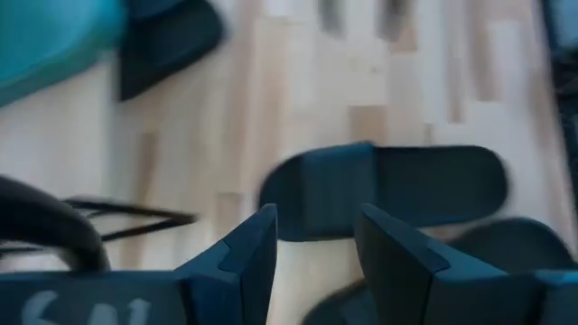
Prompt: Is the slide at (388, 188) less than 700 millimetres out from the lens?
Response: yes

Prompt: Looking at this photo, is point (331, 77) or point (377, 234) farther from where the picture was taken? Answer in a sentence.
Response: It would be point (331, 77).

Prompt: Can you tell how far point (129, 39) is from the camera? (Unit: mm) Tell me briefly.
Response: Depth: 423 millimetres.

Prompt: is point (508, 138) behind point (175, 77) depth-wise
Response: no

